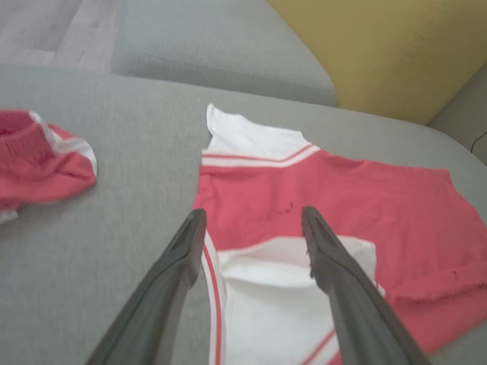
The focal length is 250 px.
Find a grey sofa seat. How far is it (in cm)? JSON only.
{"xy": [213, 43], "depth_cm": 55.9}
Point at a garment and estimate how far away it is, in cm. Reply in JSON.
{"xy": [409, 228], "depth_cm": 30.6}
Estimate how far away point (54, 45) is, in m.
0.967
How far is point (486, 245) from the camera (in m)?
0.339
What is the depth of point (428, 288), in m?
0.251
